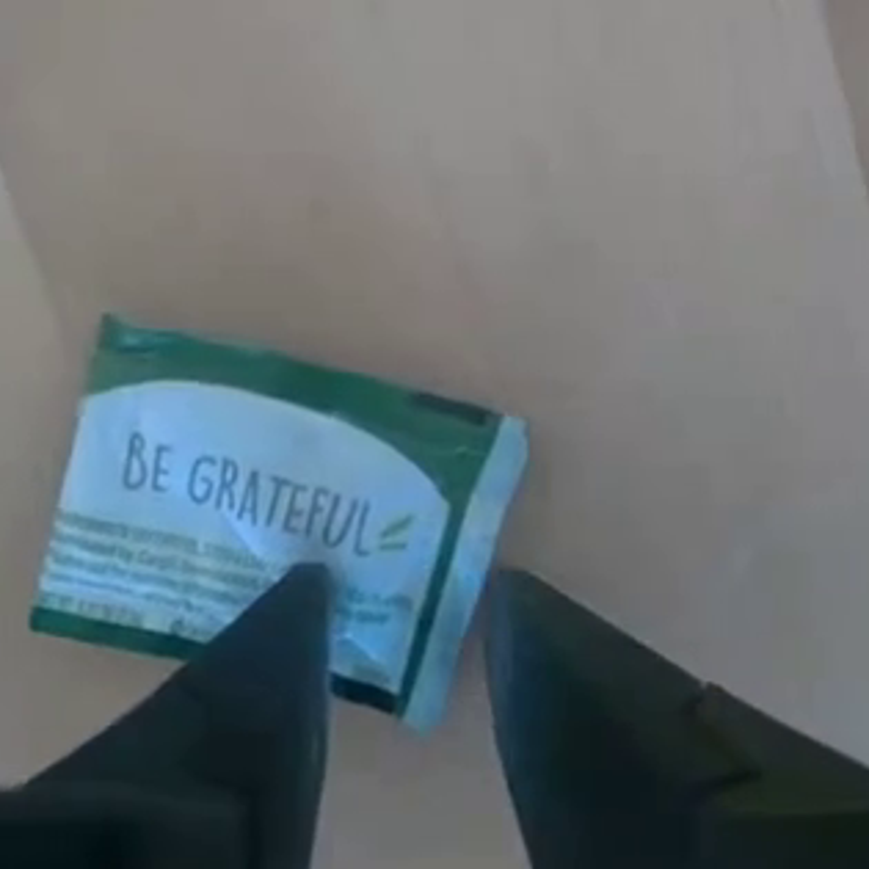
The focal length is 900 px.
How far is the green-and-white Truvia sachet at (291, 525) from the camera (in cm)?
9.8
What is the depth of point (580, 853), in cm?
8.2
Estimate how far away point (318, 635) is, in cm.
8.9
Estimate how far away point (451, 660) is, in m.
0.101
